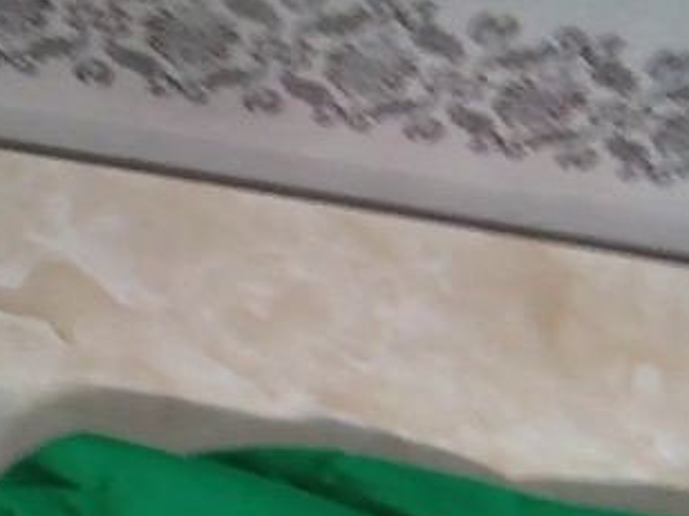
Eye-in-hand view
For the log: distance between the point at (289,253) and the point at (1,52)? In mm, please. No need to be exact.
=> approximately 126 mm
Does the point at (314,403) fall at a range of less than 240 mm from the camera?
=> no
Estimate the camera's range to the point at (652,240). In mm, please. No need to be exact.
=> approximately 383 mm
